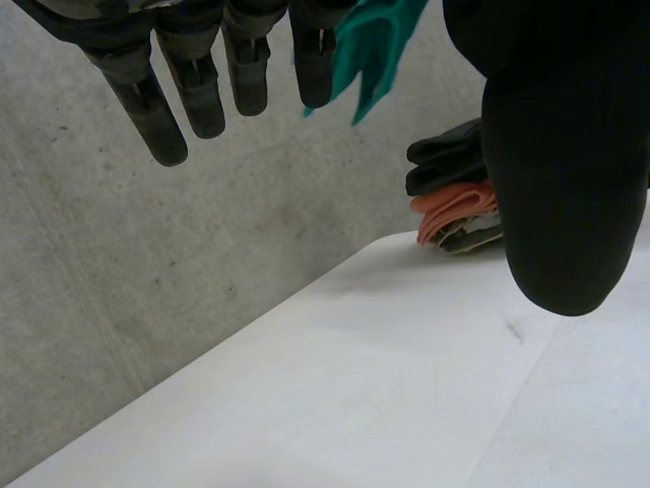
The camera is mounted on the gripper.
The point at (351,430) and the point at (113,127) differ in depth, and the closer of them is the point at (351,430).
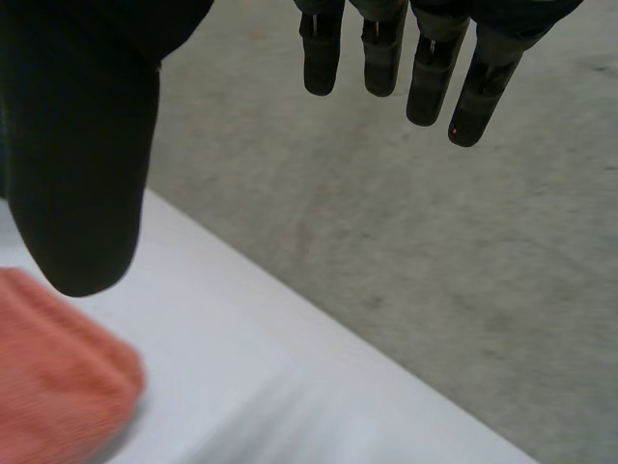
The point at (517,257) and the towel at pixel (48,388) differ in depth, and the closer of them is the towel at pixel (48,388).
